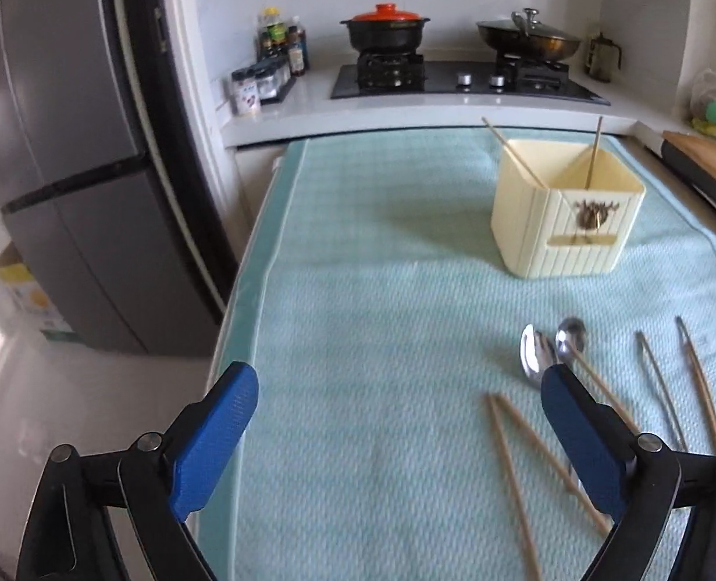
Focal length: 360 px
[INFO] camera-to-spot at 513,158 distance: 354 mm
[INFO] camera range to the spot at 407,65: 817 mm
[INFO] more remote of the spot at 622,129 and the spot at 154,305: the spot at 154,305
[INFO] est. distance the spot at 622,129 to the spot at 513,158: 624 mm
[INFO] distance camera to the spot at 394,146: 662 mm
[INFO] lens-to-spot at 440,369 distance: 331 mm
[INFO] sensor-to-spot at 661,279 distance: 360 mm
